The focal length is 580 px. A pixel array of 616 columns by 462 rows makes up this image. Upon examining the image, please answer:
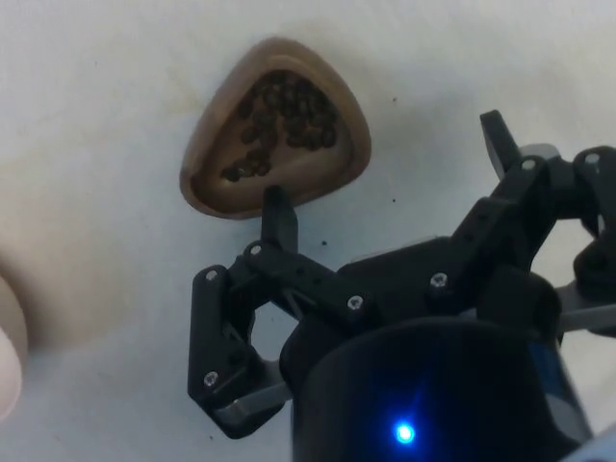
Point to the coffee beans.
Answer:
(279,123)

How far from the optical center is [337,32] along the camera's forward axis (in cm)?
26.4

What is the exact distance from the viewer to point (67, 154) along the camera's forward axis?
0.29 meters

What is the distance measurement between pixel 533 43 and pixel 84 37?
0.20 m

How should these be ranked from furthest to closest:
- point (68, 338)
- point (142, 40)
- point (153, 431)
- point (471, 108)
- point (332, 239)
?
point (153, 431)
point (68, 338)
point (332, 239)
point (471, 108)
point (142, 40)

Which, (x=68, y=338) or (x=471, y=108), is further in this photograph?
(x=68, y=338)

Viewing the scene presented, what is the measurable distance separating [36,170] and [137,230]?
5.7 cm

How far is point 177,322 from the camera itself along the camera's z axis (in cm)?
35.3

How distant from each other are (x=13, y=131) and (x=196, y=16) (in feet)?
0.34

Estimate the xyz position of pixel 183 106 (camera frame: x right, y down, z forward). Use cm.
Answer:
(-6.0, -6.4, 27.9)

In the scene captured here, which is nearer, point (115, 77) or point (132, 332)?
point (115, 77)

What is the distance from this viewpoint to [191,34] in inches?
10.29

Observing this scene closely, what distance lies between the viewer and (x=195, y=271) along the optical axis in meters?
0.33

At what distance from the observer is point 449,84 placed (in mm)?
280

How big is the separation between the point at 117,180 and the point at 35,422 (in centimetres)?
19.8

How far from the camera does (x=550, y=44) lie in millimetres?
272

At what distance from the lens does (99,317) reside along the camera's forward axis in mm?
347

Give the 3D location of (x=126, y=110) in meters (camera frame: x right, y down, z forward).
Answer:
(-0.087, -0.062, 0.279)
